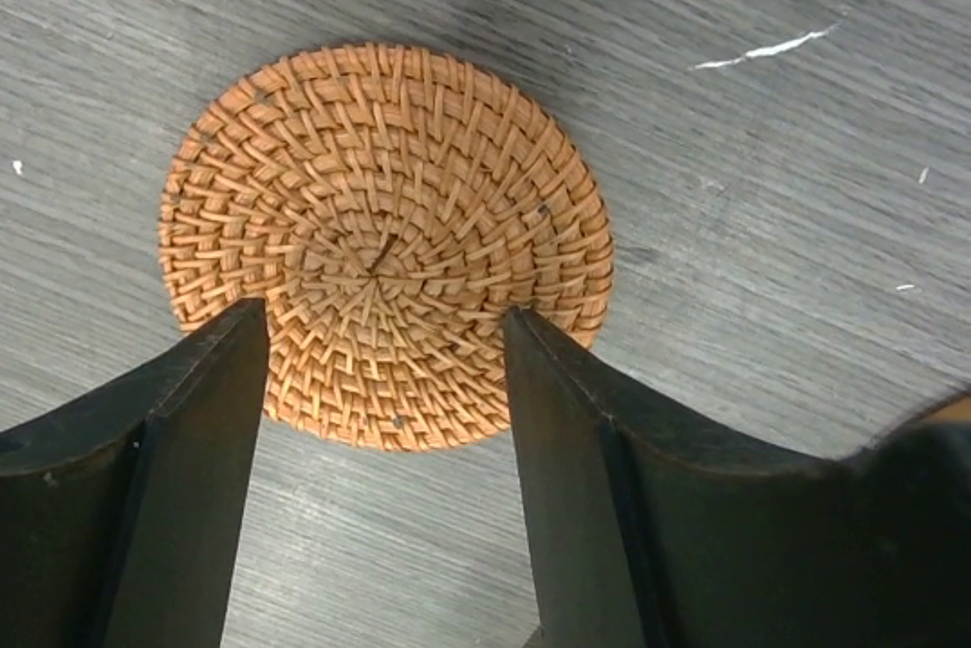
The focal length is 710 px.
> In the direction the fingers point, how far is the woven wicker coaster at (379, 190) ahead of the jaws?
19 millimetres
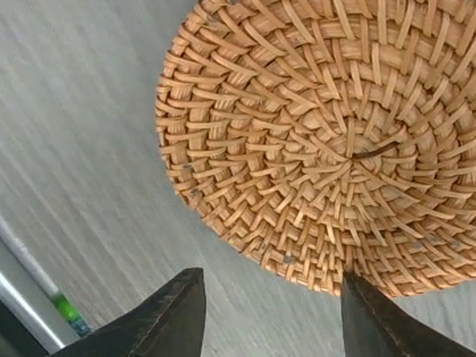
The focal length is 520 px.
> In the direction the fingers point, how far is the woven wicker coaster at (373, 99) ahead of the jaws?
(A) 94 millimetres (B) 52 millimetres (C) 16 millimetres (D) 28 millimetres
C
